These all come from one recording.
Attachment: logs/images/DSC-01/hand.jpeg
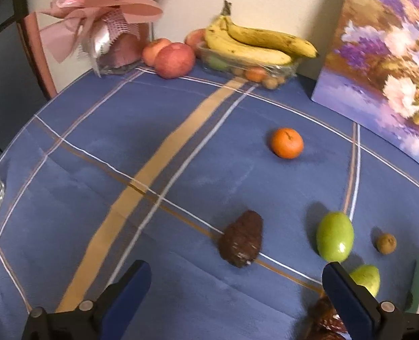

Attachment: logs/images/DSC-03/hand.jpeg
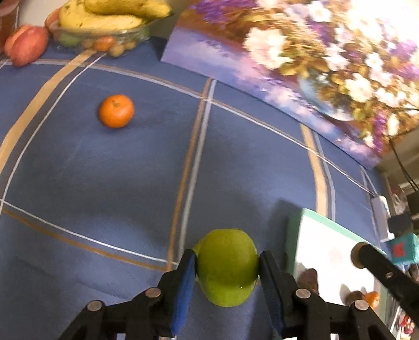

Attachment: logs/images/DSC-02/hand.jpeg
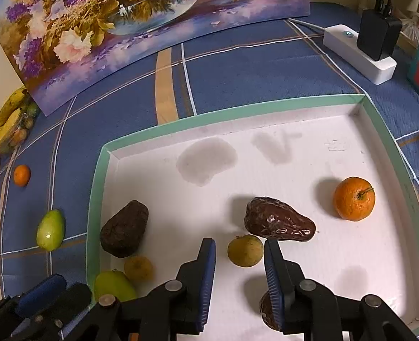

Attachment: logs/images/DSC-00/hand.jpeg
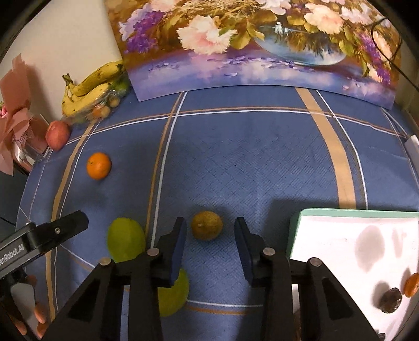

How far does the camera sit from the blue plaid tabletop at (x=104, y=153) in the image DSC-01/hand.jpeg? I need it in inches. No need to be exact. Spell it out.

ten inches

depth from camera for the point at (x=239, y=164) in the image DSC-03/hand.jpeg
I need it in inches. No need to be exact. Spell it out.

ten inches

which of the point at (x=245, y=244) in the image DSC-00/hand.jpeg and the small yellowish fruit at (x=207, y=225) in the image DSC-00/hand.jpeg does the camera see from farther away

the small yellowish fruit at (x=207, y=225) in the image DSC-00/hand.jpeg

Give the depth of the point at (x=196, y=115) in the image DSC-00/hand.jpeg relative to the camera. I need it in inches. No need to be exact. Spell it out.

eight inches

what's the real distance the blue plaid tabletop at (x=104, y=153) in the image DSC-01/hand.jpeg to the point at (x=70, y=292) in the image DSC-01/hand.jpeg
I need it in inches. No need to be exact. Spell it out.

seven inches

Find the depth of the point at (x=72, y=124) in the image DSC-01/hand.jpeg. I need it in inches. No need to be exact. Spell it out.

twelve inches

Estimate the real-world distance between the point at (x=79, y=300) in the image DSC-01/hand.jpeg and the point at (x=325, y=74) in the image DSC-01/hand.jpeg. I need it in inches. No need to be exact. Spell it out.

eighteen inches

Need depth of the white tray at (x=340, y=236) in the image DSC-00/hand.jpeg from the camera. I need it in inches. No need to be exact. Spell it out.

four inches

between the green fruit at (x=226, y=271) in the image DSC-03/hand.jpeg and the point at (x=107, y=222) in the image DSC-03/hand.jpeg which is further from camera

the point at (x=107, y=222) in the image DSC-03/hand.jpeg

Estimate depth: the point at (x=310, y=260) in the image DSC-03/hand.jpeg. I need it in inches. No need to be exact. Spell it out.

nine inches

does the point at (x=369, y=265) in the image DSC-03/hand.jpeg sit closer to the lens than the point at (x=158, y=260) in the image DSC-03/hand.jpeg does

yes

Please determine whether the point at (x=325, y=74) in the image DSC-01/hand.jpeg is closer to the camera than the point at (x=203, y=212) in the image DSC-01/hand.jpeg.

no

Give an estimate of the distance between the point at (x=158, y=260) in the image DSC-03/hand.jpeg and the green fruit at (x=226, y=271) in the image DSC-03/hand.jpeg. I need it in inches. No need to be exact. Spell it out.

four inches

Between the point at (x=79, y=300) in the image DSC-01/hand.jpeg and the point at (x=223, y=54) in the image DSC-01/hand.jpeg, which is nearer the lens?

the point at (x=79, y=300) in the image DSC-01/hand.jpeg

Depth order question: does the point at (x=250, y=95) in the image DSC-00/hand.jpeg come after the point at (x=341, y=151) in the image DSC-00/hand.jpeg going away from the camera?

yes

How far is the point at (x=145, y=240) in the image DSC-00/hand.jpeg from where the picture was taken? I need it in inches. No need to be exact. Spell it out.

six inches

